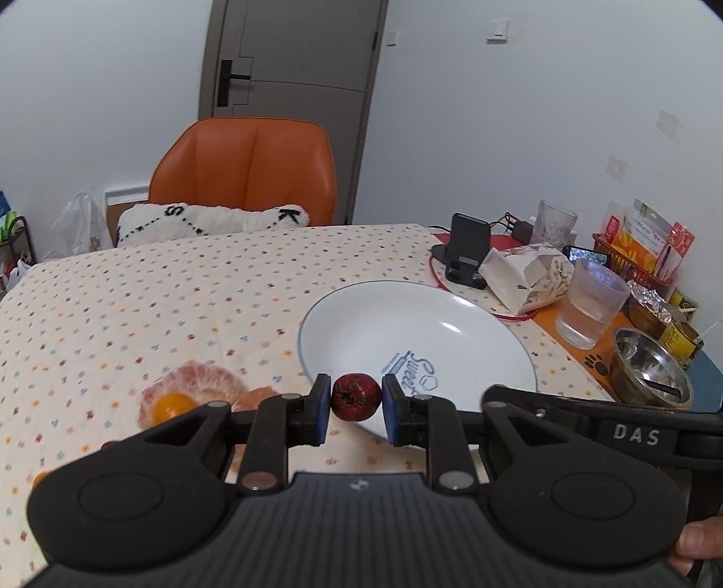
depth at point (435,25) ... 1024 millimetres
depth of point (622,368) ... 283 millimetres
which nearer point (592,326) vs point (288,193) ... point (592,326)
